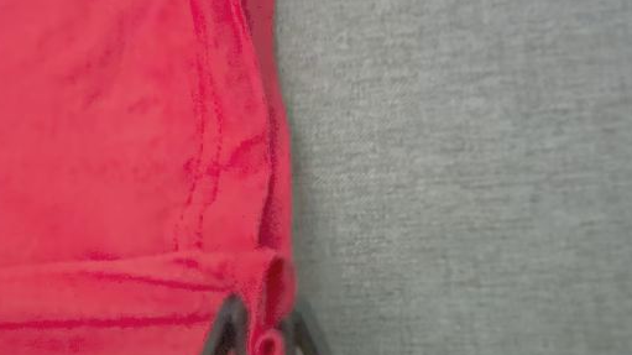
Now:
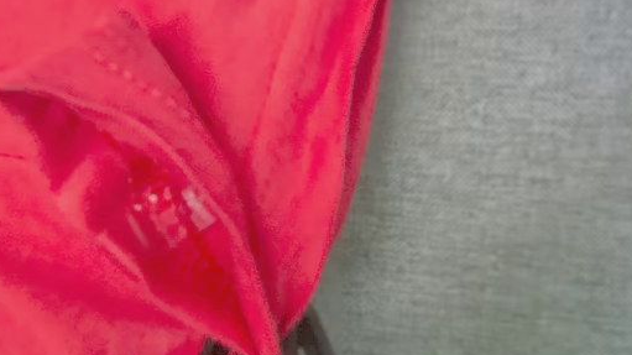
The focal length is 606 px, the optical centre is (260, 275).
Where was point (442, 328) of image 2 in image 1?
[338, 210]
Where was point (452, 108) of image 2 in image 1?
[322, 39]
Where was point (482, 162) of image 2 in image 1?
[352, 74]
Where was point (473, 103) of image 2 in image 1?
[337, 33]
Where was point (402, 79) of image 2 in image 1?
[280, 26]
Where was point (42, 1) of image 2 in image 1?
out of view
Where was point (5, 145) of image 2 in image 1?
out of view
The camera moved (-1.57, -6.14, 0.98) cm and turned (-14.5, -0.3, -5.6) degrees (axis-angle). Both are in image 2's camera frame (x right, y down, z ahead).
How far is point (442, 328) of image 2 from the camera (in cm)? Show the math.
In image 1: (338, 210)
Lens distortion: small
Corrected for the turn = (338, 210) rotated by (14.5, 0.3, 5.6) degrees = (360, 56)
Parallax in y = 56 − 328 = -272 px
Pixels from centre = 56 − 275 = -219 px
Depth = (focal length × move down − pixels from centre × move ahead) / parallax = (606 × (-6.14) − (-219) × 0.98) / (-272) = (-3720.84 − (-214.62)) / (-272) = -3506.22 / (-272) = 12.9 cm
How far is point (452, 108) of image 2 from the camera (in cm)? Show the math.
In image 1: (322, 39)
Lens distortion: small
Corrected for the turn = (322, 39) rotated by (14.5, 0.3, 5.6) degrees = (369, -153)
Parallax in y = -153 − 108 = -261 px
Pixels from centre = -153 − 275 = -428 px
Depth = (focal length × move down − pixels from centre × move ahead) / parallax = (606 × (-6.14) − (-428) × 0.98) / (-261) = (-3720.84 − (-419.44)) / (-261) = -3301.4 / (-261) = 12.6 cm
